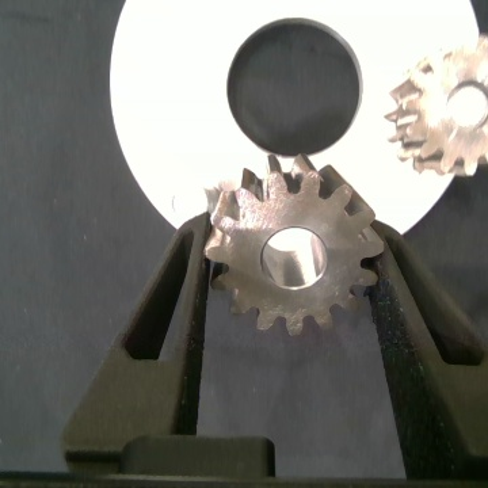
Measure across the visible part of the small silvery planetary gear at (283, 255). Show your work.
Physical size ≈ 3.9 cm
Edges: (232, 307), (350, 189)
Size in the image = √((350 - 232)² + (307 - 189)²) = 167 px
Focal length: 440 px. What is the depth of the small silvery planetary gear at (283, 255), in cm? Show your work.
Distance = focal length × physical size / size in the image = 440 × 3.9 / 167 = 10.3 cm
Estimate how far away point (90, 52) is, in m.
0.169
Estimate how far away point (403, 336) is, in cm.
8.9
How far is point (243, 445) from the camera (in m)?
0.062
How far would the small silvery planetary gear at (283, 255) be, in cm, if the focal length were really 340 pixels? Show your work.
Distance = focal length × physical size / size in the image = 340 × 3.9 / 167 = 7.9 cm
